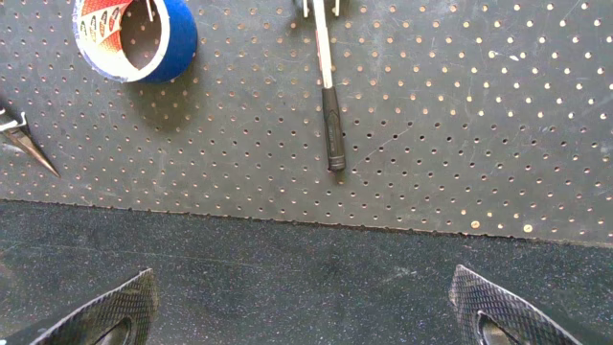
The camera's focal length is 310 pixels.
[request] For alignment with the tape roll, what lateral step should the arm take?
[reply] 117 mm left
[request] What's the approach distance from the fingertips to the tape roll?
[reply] 233 mm
